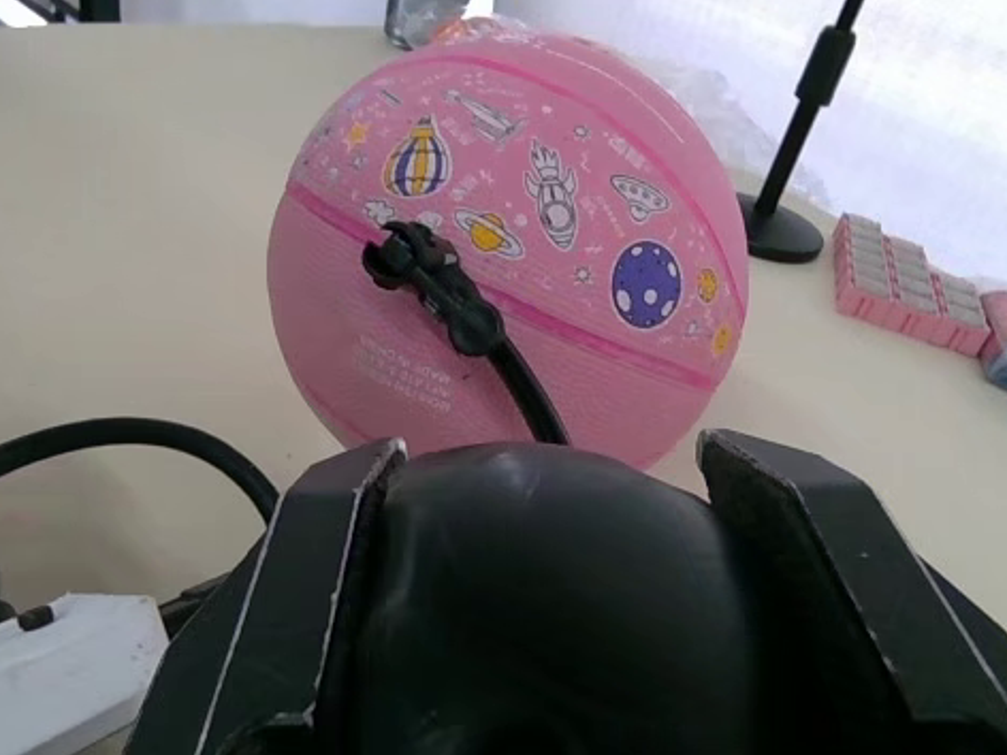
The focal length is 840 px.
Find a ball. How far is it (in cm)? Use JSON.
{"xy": [583, 199], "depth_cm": 23.1}
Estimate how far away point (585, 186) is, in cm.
23.2
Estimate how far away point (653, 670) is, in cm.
6.3
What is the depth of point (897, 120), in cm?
69.3
